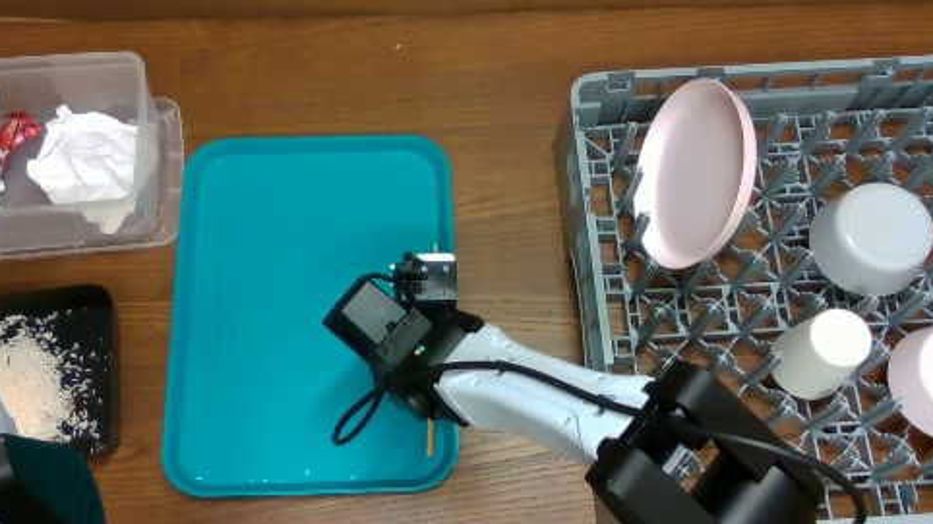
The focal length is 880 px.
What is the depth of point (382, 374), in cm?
84.7
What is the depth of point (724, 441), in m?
0.492
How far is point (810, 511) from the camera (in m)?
0.509
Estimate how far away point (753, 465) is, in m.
0.494
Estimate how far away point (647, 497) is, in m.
0.476
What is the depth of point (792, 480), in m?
0.500
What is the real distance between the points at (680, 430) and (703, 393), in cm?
4.3
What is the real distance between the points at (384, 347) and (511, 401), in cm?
16.8
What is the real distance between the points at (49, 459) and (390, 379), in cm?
41.2
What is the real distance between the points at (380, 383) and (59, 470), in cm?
40.0
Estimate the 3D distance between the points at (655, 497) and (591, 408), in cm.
7.0
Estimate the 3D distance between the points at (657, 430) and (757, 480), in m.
0.061
